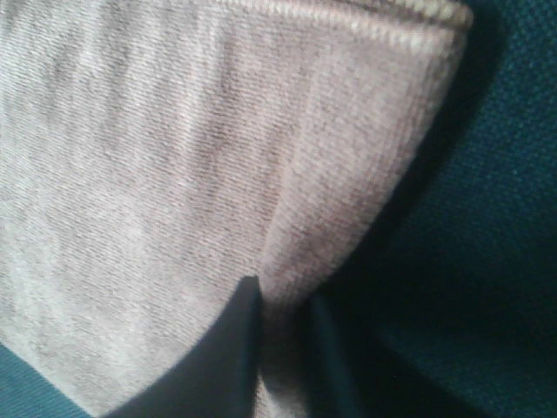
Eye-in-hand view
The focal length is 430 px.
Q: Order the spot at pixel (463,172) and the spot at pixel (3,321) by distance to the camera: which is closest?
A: the spot at pixel (463,172)
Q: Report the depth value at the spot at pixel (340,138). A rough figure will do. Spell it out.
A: four inches
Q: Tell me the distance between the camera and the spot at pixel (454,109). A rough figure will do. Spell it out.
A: four inches
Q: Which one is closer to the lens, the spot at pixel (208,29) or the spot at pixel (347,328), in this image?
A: the spot at pixel (347,328)
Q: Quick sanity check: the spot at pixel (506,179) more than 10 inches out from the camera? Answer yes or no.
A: no
